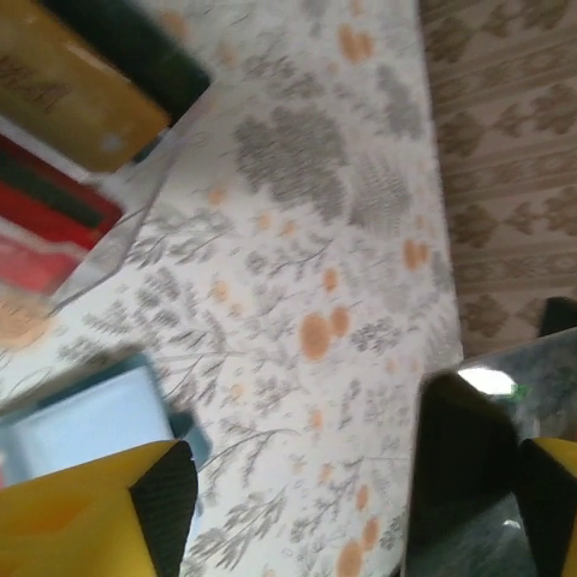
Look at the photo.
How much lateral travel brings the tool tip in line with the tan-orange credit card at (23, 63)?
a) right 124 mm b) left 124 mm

b) left 124 mm

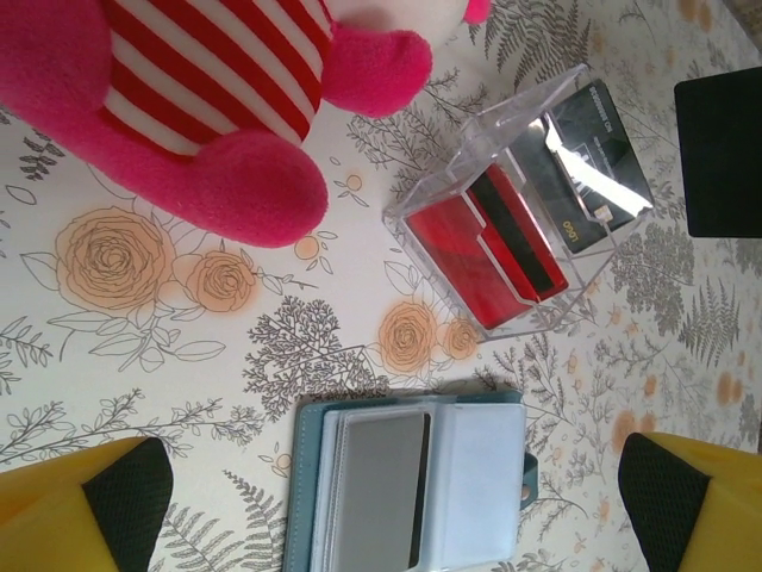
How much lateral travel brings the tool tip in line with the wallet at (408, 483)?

right 11 mm

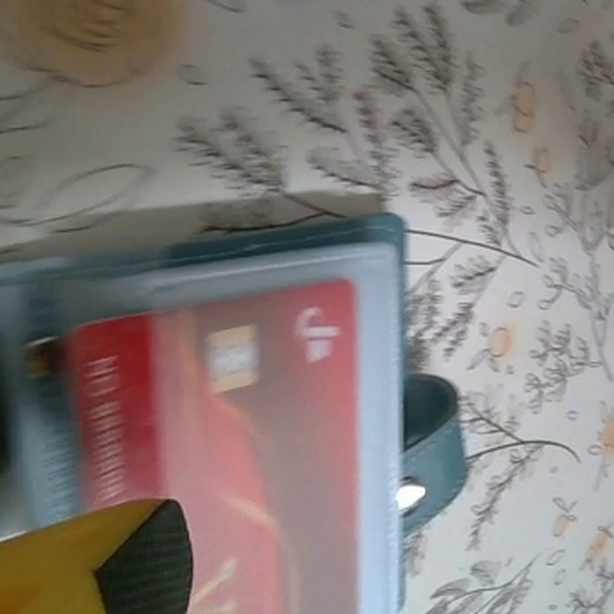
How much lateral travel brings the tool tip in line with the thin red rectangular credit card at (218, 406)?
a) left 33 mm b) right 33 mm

a) left 33 mm

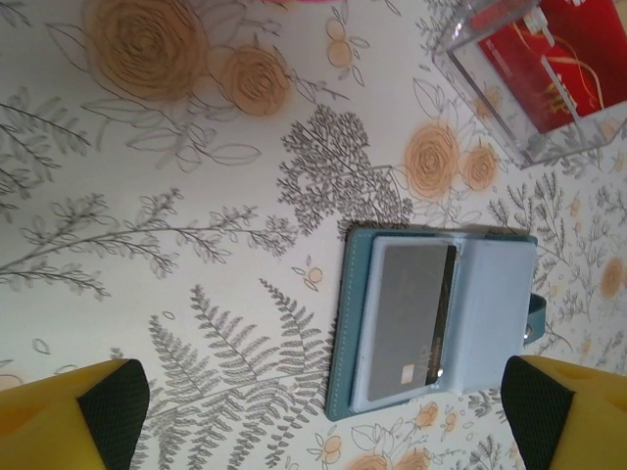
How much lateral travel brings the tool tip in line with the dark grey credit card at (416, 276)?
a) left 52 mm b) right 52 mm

b) right 52 mm

